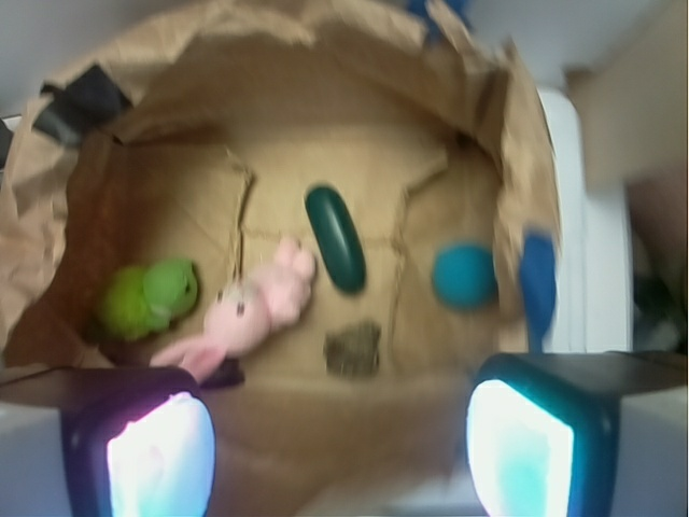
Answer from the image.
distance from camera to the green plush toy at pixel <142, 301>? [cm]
21 cm

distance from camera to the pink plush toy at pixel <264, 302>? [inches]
8 in

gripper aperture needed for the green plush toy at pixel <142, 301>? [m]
0.04 m

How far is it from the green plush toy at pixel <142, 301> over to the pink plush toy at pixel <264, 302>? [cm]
8 cm

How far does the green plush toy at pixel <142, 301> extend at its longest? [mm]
62 mm

